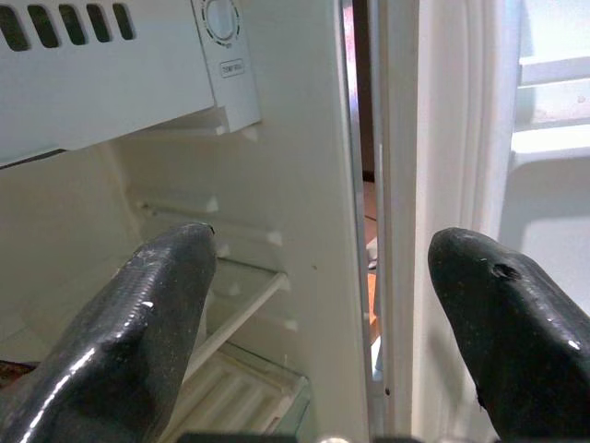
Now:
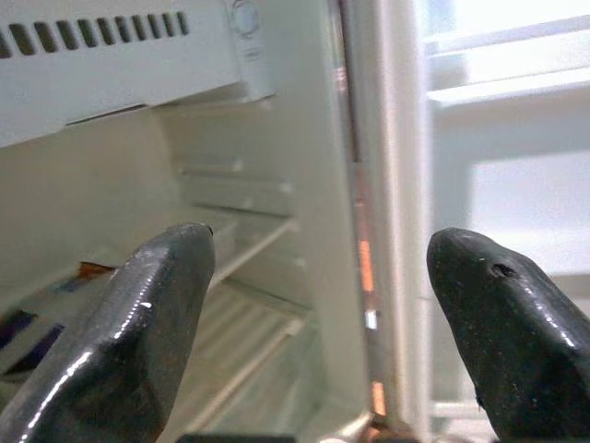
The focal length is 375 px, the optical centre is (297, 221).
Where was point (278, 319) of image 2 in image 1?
[264, 395]
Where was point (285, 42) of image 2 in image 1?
[279, 54]
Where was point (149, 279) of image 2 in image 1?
on the gripper
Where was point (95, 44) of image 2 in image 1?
out of view
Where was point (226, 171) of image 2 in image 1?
[198, 210]
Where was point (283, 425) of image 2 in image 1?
out of view
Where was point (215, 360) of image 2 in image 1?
out of view
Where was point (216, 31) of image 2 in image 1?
[182, 36]
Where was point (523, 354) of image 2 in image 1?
on the gripper
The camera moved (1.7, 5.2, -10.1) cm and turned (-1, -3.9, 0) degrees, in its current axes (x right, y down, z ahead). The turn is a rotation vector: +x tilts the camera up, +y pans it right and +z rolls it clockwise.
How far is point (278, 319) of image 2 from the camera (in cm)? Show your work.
Same point in image 1: (264, 395)
Lens distortion: small
Corrected for the turn = (264, 395) rotated by (1, 3.9, 0) degrees = (290, 386)
Disparity in y = 386 - 319 = 67 px
Pixels from centre = 386 - 221 = 165 px
Depth = (focal length * move down - pixels from centre * move ahead) / disparity = (375 * 5.2 - 165 * (-10.1)) / 67 = (1950 - (-1666.5)) / 67 = 3616.5 / 67 = 54.0 cm
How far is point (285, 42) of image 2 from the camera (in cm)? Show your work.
Same point in image 1: (279, 54)
Lens distortion: small
Corrected for the turn = (279, 54) rotated by (1, 3.9, 0) degrees = (304, 46)
Disparity in x = 304 - 285 = 19 px
Pixels from centre = 304 - 297 = 7 px
Depth = (focal length * move right - pixels from centre * move ahead) / disparity = (375 * 1.7 - 7 * (-10.1)) / 19 = (637.5 - (-70.7)) / 19 = 708.2 / 19 = 37.3 cm
